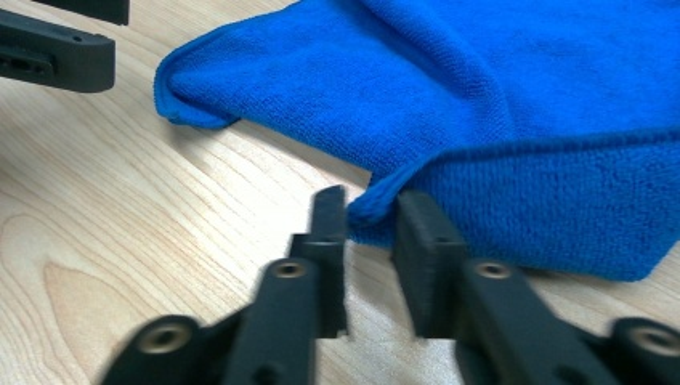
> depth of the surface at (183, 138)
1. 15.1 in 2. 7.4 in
2.
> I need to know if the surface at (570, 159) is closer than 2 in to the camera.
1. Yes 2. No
2.
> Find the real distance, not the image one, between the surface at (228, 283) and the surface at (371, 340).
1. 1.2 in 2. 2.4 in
2.
